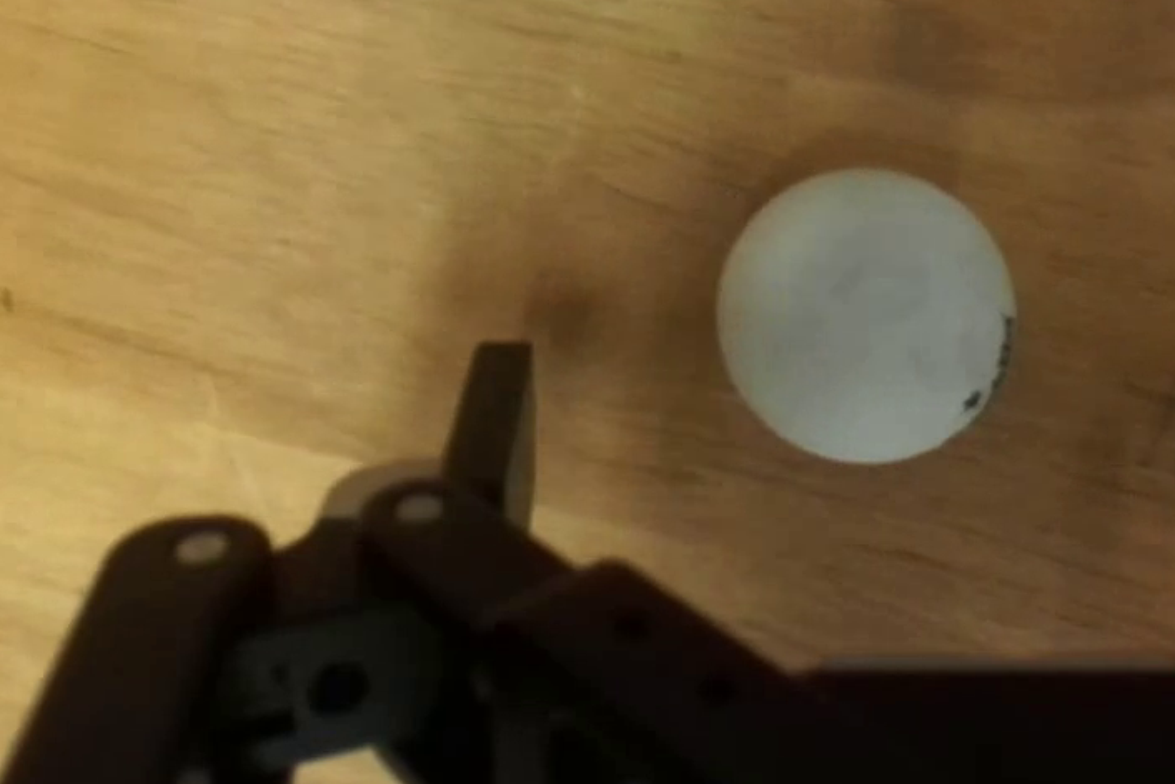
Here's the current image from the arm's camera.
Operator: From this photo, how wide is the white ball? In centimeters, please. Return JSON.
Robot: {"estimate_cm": 3.9}
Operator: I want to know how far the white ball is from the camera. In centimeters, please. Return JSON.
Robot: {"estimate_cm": 16.0}
